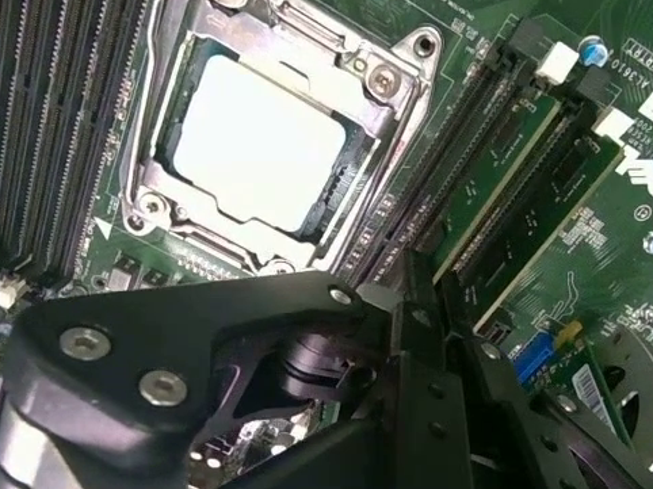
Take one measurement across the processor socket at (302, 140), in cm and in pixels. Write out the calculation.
Physical span: about 7.7 cm
Opposite edges: (141, 97), (397, 165)
Apparent span = sqrt((397 - 141)^2 + (165 - 97)^2) = 265 px
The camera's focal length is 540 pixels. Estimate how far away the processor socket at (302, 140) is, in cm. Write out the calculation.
Depth = focal length * physical span / apparent span = 540 * 7.7 / 265 = 15.7 cm
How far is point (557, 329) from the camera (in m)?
0.189
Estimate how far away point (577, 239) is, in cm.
17.1
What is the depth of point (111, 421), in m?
0.067
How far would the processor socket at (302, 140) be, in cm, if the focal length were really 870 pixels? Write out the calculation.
Depth = focal length * physical span / apparent span = 870 * 7.7 / 265 = 25.3 cm
